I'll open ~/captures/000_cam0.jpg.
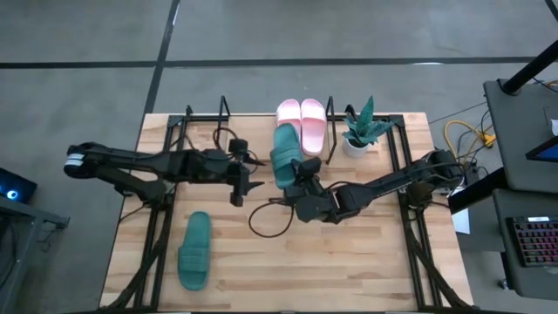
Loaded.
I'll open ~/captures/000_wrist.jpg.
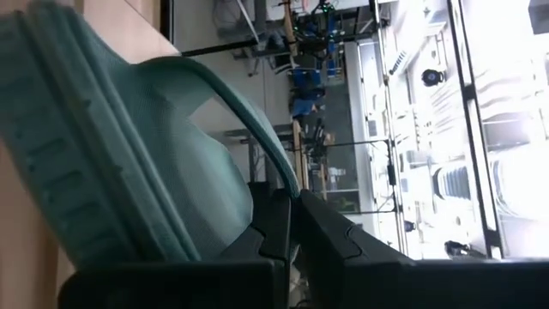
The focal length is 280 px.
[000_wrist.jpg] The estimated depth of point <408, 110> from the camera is 4.38 m.
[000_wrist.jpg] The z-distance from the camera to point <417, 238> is 4.06 m.
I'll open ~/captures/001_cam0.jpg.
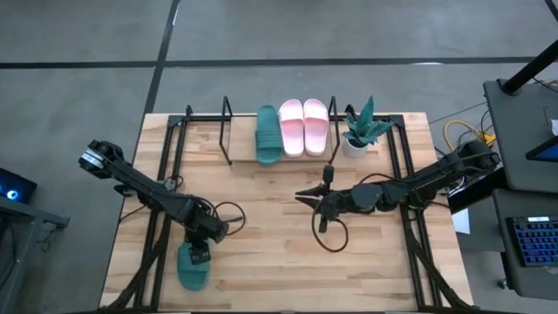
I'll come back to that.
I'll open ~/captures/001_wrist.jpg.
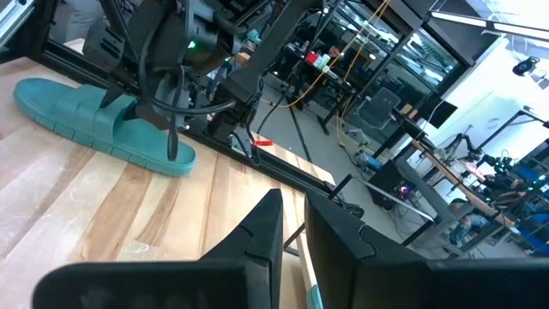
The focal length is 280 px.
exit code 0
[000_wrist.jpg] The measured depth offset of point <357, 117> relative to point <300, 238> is 4.55 m.
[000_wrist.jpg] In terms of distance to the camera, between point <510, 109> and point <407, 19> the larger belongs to point <407, 19>.
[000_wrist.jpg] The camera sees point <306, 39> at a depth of 3.48 m.
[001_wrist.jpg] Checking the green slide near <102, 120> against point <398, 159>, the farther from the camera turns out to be point <398, 159>.
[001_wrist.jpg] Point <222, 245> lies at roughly 0.06 m from the camera.
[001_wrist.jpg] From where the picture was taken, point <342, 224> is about 0.08 m away.
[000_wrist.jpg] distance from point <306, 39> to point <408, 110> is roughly 2.08 m
